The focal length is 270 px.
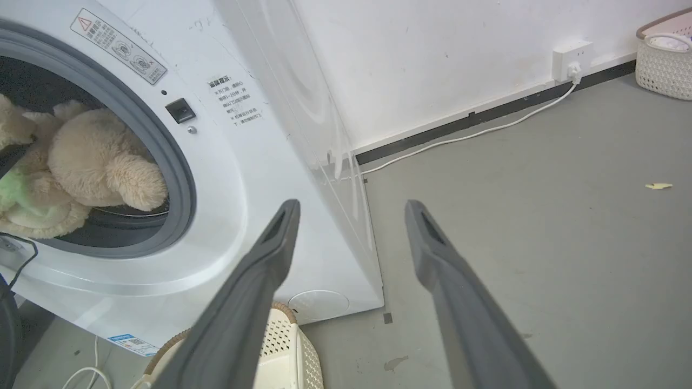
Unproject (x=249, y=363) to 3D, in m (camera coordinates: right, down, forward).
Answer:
(-0.022, 0.040, 0.061)

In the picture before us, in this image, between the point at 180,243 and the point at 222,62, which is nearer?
the point at 222,62

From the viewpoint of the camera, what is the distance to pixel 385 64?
0.738 meters

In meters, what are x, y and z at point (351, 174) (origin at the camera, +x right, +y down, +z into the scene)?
(0.018, -0.040, 0.634)

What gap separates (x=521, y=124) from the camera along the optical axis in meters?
0.784

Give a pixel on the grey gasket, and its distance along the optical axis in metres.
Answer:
[181,178], 0.325 metres

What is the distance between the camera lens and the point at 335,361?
0.495 meters

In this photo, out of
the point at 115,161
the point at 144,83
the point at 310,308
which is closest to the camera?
the point at 144,83

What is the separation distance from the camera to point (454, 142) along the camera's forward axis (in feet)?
2.754

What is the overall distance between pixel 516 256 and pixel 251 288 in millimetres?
588

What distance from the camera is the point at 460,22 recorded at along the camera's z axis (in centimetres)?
68.0

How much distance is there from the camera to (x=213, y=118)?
0.852 feet

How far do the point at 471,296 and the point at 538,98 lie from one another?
0.973 metres

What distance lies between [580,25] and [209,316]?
3.459 feet

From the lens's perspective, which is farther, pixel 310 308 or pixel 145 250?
pixel 310 308

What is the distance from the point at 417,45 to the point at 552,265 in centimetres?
61.2

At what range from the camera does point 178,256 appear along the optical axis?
0.419 m

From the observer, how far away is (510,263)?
0.511 m
